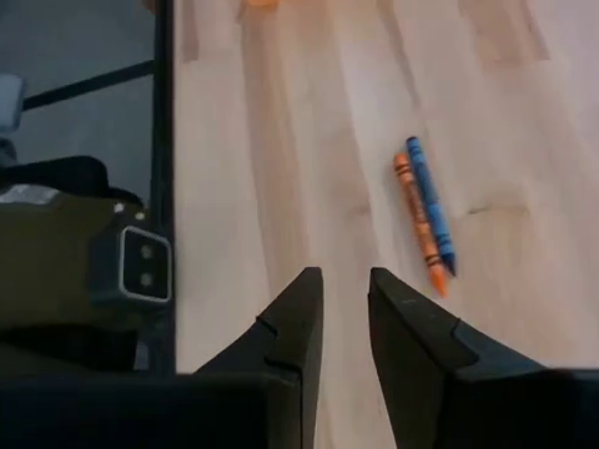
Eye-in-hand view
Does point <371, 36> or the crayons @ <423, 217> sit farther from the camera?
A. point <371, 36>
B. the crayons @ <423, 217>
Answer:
A.
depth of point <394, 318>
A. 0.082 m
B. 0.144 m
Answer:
A.
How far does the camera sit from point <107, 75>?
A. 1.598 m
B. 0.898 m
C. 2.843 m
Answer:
A.
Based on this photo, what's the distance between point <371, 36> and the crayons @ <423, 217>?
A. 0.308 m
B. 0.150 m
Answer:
B.
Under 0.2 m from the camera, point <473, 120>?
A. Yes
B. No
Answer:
B.
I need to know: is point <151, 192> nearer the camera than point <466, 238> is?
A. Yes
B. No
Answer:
B.
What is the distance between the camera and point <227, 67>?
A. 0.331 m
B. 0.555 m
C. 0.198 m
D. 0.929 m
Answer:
A.
